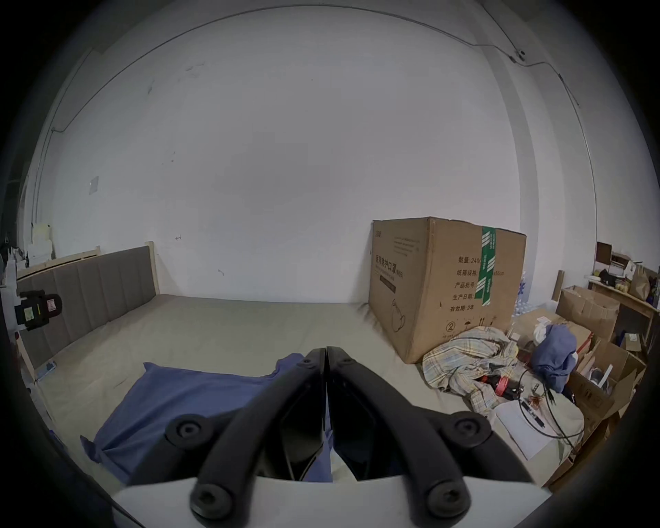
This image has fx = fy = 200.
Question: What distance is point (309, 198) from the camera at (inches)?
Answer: The depth is 41.9 inches.

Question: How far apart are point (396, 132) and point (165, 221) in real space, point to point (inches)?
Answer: I get 64.7 inches.

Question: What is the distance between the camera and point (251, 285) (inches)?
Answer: The camera is 44.8 inches from point (251, 285).

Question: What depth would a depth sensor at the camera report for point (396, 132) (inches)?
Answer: 39.5 inches from the camera.

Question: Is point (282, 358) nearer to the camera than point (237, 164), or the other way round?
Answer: Should be point (282, 358).

